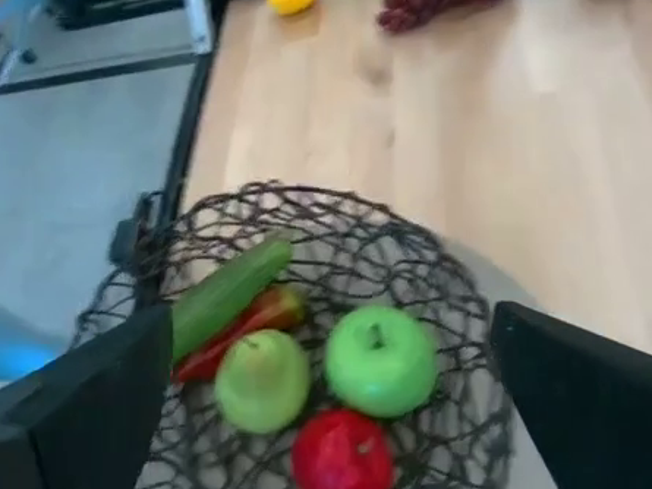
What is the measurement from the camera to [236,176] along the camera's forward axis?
528 mm

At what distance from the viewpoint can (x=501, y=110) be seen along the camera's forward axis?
1.622 feet

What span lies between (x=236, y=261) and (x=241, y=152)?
0.640 feet

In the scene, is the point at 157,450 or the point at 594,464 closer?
the point at 594,464

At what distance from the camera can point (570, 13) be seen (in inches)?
20.97

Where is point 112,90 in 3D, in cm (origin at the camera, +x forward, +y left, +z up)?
(193.8, 91.4, 66.0)

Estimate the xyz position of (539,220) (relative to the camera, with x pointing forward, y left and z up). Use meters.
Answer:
(0.433, -0.188, 0.021)

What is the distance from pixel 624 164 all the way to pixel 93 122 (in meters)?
1.93

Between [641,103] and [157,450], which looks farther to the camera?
[641,103]

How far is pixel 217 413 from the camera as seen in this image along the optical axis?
0.39 metres

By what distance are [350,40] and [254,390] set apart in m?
0.45

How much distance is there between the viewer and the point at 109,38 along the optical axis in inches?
83.25

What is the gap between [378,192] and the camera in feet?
1.57

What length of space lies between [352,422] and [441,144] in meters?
0.30

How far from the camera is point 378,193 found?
1.567 ft

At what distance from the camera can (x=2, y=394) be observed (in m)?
0.06

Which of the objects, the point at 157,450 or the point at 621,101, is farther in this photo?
the point at 621,101

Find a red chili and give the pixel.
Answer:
(239, 328)
